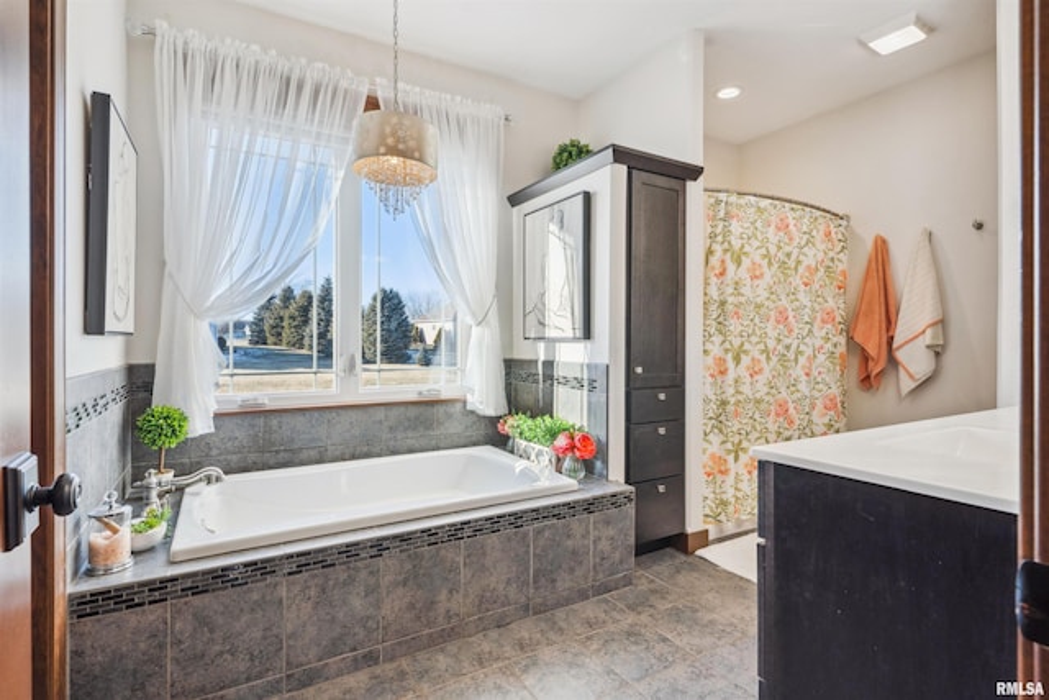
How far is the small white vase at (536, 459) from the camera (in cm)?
274.8
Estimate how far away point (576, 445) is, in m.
2.637
